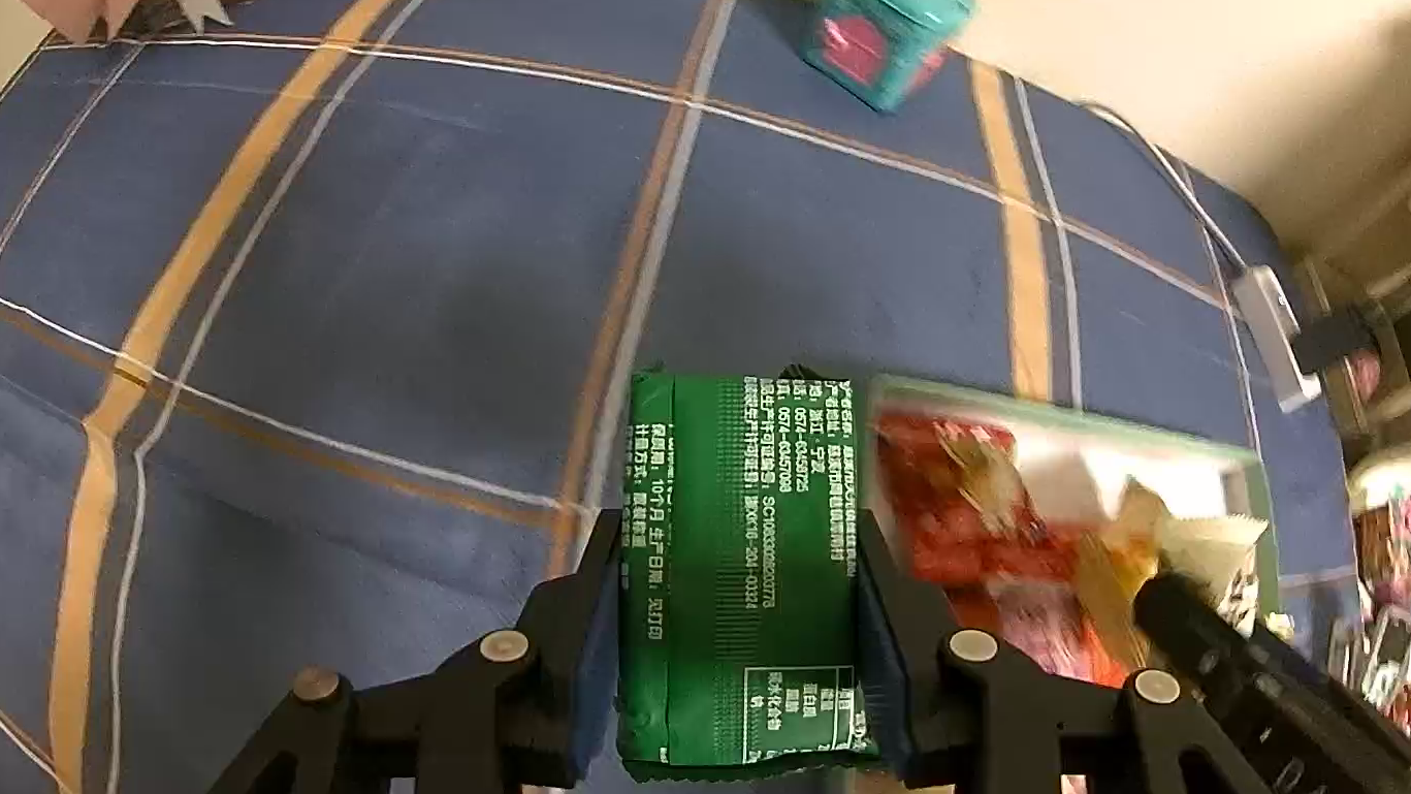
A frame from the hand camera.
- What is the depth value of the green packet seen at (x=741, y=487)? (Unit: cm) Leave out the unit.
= 10.5
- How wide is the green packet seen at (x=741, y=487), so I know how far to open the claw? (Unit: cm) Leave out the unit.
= 3.9
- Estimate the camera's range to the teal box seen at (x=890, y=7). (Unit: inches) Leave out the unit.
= 12.0
